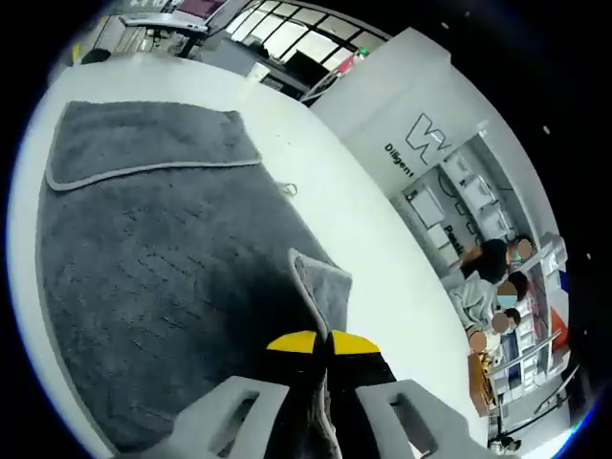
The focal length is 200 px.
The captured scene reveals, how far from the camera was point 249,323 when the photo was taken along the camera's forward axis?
6.02 inches

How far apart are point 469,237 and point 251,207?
2734 mm

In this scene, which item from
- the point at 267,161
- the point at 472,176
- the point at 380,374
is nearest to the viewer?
the point at 380,374

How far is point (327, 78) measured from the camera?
2009mm

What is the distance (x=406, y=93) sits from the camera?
190.1 centimetres

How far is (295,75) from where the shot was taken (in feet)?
7.091

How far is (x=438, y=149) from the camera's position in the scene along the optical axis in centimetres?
201.4

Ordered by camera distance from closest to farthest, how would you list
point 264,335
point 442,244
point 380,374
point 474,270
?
1. point 380,374
2. point 264,335
3. point 474,270
4. point 442,244

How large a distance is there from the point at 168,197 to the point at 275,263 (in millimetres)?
133

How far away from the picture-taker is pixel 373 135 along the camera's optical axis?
228.9 centimetres

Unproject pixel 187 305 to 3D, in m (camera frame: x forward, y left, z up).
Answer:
(0.125, 0.098, -0.051)

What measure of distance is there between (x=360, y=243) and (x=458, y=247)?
97.67 inches

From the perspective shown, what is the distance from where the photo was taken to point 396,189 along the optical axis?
7.865 feet

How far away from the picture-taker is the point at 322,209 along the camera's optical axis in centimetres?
37.1

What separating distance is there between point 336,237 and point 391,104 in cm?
256.8

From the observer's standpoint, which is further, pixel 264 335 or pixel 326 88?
pixel 326 88

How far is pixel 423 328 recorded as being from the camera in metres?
0.414

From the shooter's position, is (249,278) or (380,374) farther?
(249,278)

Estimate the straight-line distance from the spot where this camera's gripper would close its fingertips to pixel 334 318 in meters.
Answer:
0.093

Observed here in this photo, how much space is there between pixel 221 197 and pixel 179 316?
5.43 inches

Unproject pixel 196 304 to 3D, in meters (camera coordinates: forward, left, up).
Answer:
(0.130, 0.093, -0.051)

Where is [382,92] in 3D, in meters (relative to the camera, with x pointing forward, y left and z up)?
(2.006, -0.831, 1.872)

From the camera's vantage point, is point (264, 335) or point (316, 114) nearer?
point (264, 335)

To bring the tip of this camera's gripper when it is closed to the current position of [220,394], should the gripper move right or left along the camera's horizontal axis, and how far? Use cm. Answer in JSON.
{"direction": "left", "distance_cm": 4.5}

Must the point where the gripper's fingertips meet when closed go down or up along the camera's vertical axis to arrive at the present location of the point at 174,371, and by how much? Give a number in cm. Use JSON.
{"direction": "down", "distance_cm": 3.5}

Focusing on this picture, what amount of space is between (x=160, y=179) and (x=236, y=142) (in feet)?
0.489

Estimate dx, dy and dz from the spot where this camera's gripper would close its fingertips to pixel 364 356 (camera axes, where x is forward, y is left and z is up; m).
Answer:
(-0.049, -0.010, 0.002)
